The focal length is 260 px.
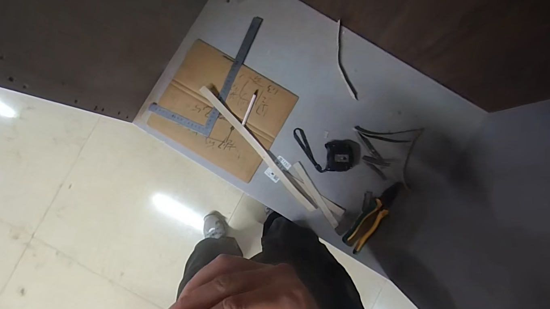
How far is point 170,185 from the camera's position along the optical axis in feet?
4.29

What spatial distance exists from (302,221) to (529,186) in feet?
1.43

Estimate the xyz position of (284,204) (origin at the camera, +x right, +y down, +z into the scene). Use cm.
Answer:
(2.4, 12.7, 66.0)

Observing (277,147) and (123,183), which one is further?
(123,183)

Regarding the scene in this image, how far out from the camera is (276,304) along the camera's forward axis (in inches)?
6.64

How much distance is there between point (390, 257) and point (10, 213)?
1734mm

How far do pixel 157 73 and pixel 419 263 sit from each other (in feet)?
2.53

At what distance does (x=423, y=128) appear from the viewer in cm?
65.7

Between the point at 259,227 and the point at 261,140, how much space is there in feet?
2.48

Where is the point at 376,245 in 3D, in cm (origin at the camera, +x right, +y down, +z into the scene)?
(26.5, 23.8, 68.3)

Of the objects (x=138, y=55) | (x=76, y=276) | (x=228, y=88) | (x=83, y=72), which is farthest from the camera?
(x=76, y=276)

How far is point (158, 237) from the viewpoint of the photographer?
4.245 ft

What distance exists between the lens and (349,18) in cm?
63.3

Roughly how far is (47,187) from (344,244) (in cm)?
144.3

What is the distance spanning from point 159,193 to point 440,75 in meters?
1.25

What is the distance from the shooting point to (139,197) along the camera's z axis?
131.6cm

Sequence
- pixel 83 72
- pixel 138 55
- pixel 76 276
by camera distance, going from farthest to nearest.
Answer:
1. pixel 76 276
2. pixel 138 55
3. pixel 83 72

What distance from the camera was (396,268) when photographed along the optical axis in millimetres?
642

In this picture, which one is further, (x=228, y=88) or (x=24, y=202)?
(x=24, y=202)

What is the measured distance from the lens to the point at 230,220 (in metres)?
1.27

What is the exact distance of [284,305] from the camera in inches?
6.67

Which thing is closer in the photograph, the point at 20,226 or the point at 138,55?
the point at 138,55

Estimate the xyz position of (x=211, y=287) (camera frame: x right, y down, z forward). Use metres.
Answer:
(-0.044, 0.092, 0.179)
